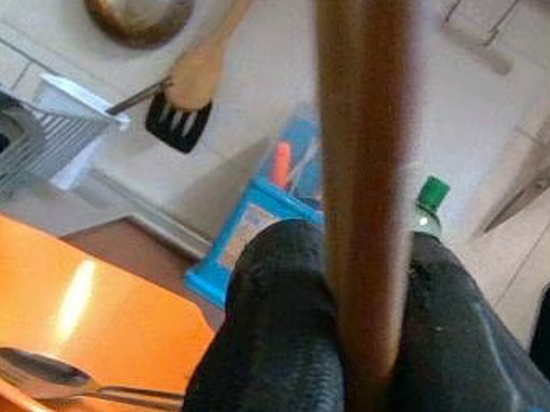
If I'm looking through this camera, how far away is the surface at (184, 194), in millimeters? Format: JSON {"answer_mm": 814}
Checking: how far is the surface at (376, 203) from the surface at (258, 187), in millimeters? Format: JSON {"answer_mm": 616}
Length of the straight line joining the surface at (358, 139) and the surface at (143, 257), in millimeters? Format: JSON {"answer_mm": 637}
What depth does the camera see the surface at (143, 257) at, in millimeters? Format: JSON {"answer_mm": 678}
